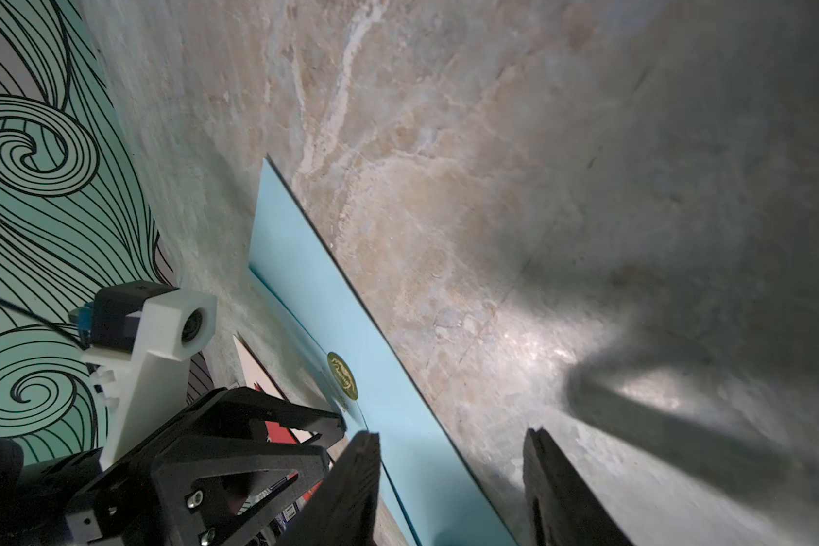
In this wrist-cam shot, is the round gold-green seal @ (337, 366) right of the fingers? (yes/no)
No
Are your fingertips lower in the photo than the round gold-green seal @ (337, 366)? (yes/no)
Yes
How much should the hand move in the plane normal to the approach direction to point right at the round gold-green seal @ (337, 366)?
6.7 centimeters left, then 5.5 centimeters down
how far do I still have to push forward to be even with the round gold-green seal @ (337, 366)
8.9 centimeters
